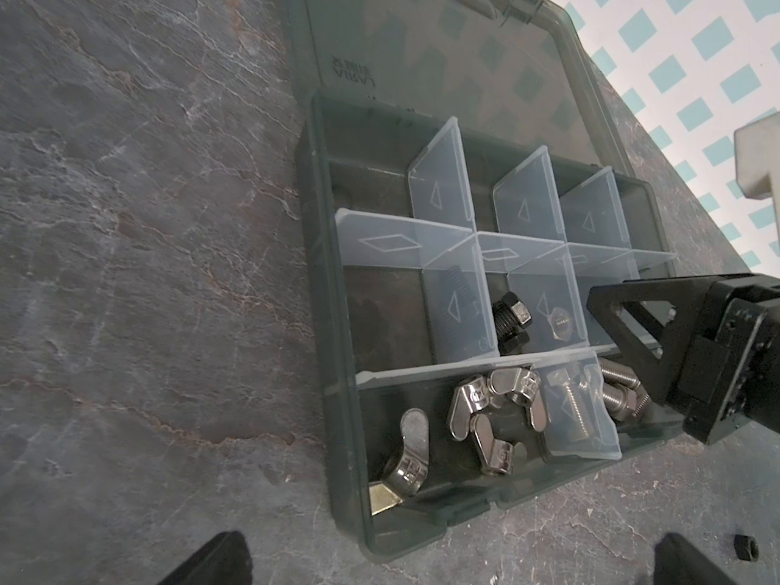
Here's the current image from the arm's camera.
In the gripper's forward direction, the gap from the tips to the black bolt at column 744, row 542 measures 8 inches.
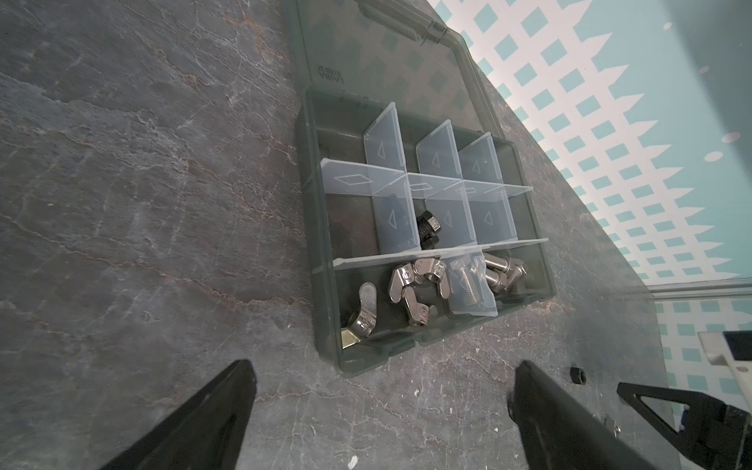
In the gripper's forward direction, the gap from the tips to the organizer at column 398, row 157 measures 7 inches.
